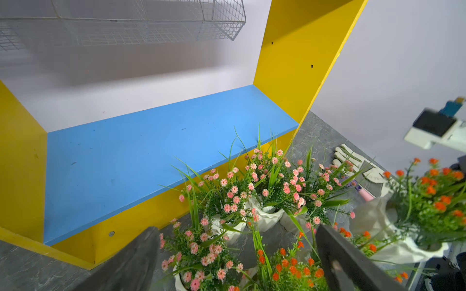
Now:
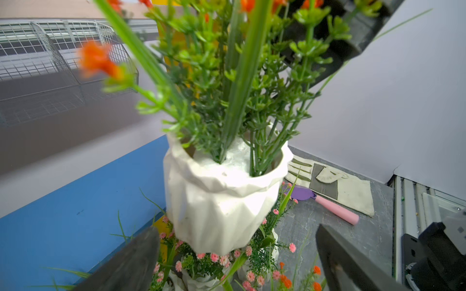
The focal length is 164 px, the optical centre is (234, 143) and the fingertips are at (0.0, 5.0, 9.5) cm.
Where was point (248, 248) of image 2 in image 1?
[315, 202]
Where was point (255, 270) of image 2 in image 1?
[320, 218]
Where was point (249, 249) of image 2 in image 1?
[319, 202]
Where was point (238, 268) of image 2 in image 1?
[304, 211]
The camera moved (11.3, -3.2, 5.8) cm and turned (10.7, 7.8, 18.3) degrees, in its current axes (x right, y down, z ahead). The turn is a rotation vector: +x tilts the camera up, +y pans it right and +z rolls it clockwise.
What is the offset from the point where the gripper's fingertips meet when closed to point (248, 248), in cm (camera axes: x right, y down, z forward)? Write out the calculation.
Match in image 1: (315, 202)
Lens distortion: small
With the camera's turn undone = (315, 202) rotated by (-10.7, -7.8, -18.3) degrees = (313, 207)
Disparity in x = 313 - 248 = 65 px
Pixels from centre = 313 - 234 = 79 px
Depth = (focal length * move right - pixels from centre * move ahead) / disparity = (164 * 11.3 - 79 * 5.8) / 65 = (1853.2 - 458.2) / 65 = 1395 / 65 = 21.5 cm
Right of the camera ≈ 1.8 cm
Down from the camera ≈ 13.1 cm
Offset = (right, down, depth) - fingertips = (1.8, 13.1, 21.5) - (0.0, 5.0, 9.5) = (1.8, 8.1, 12.0) cm
Between the fingers? no
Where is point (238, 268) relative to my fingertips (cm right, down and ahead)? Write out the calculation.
Match in image 1: (304, 211)
Lens distortion: small
With the camera's turn undone = (304, 211) rotated by (-10.7, -7.8, -18.3) degrees = (307, 221)
Disparity in x = 307 - 238 = 69 px
Pixels from centre = 307 - 234 = 73 px
Depth = (focal length * move right - pixels from centre * move ahead) / disparity = (164 * 11.3 - 73 * 5.8) / 69 = (1853.2 - 423.4) / 69 = 1429.8 / 69 = 20.7 cm
Right of the camera ≈ 0.5 cm
Down from the camera ≈ 14.8 cm
Offset = (right, down, depth) - fingertips = (0.5, 14.8, 20.7) - (0.0, 5.0, 9.5) = (0.5, 9.8, 11.2) cm
Between the fingers? no
